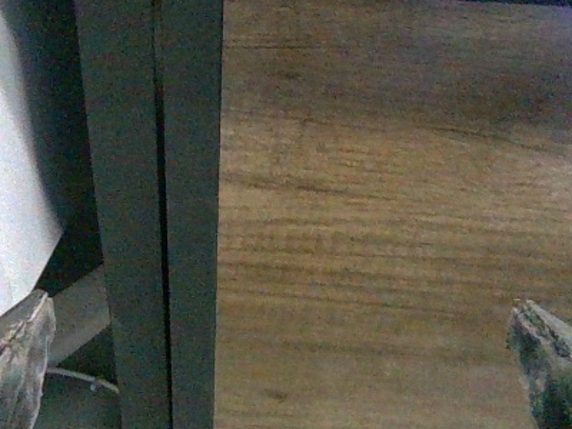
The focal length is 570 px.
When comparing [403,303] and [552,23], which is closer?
[552,23]

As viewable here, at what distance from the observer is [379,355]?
0.380 metres

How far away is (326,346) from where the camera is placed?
1.233 ft

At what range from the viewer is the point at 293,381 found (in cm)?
39.6

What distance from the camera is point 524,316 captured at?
0.102 metres

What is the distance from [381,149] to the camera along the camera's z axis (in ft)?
0.963

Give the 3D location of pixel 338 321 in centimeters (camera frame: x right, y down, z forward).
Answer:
(3.2, 6.6, 36.3)

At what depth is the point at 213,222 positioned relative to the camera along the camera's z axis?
1.024ft

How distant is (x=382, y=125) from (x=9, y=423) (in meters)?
0.235

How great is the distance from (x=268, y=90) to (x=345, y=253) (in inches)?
4.32

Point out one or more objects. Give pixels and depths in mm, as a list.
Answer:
- dark upright post (117, 132): 274 mm

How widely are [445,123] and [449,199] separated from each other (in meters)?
0.045

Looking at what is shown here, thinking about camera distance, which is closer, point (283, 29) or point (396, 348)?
point (283, 29)

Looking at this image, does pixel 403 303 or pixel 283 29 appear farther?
pixel 403 303

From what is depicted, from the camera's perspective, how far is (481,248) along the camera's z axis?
1.080ft

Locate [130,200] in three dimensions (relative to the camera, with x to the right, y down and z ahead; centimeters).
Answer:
(-8.3, -0.7, 29.8)

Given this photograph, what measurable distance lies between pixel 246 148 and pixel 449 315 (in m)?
0.166

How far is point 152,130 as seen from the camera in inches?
10.79
